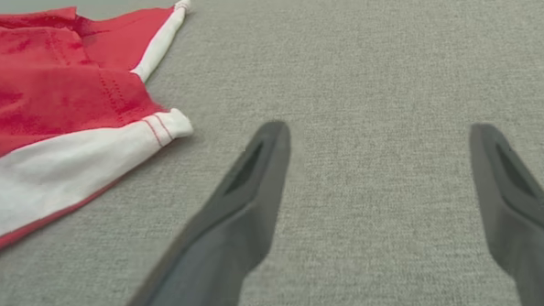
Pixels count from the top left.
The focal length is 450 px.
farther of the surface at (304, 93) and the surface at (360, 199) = the surface at (304, 93)
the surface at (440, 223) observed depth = 182 millimetres
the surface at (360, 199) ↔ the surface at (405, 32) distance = 140 millimetres
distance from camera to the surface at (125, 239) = 223 millimetres
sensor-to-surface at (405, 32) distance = 285 millimetres
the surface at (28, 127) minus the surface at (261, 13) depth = -110 millimetres
